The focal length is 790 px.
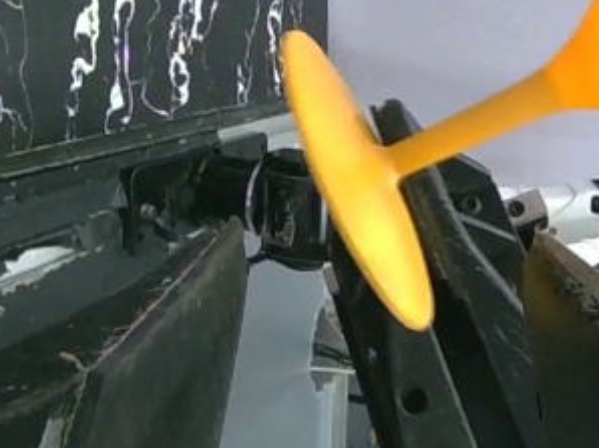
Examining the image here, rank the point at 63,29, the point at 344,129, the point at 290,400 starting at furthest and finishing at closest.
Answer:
the point at 290,400
the point at 63,29
the point at 344,129

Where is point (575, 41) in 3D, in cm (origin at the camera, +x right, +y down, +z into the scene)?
(6.0, -4.0, 16.4)

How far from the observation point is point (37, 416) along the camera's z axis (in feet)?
0.223

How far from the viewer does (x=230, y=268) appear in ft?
0.457

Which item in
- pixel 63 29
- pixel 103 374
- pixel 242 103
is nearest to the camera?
pixel 103 374

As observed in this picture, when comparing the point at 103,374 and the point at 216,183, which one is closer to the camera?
the point at 103,374

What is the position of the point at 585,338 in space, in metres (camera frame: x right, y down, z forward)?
(0.035, 0.014, 0.095)

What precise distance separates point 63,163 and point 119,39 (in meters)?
0.100

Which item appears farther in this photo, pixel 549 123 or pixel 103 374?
pixel 549 123

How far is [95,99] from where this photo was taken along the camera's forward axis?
1.850ft

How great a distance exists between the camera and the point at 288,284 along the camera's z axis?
87.6cm

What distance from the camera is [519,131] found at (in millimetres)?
829

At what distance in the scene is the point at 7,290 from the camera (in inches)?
20.65

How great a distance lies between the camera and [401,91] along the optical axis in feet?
2.897

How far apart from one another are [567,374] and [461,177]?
146 mm

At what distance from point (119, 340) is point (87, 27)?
0.490 m

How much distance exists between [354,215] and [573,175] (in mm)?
722

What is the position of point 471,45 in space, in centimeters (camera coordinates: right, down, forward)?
(18.7, -19.4, 82.9)

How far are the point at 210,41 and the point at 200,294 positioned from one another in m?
0.582

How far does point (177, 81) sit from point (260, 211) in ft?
0.411

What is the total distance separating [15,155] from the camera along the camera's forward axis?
510mm

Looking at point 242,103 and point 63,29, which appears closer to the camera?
point 63,29

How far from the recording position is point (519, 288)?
238mm
